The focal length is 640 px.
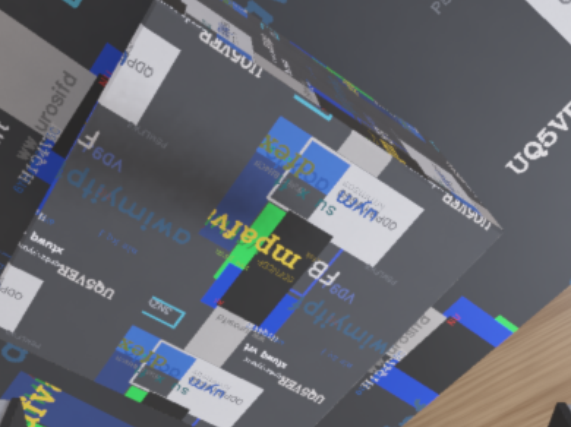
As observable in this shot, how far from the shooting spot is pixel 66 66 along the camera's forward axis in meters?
0.19

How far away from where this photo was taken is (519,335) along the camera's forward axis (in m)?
0.25

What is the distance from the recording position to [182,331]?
0.514 feet

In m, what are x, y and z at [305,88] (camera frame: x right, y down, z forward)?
(0.004, -0.027, 0.143)

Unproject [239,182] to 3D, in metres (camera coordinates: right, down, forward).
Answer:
(-0.010, -0.007, 0.140)

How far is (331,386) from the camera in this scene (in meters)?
0.17

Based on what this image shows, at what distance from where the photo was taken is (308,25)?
7.47 inches

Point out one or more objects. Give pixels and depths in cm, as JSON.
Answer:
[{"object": "box", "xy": [234, 230], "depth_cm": 14.5}]

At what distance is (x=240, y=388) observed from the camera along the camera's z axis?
167 mm

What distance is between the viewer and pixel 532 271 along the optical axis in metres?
0.23

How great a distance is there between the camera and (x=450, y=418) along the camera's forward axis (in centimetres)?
26.5
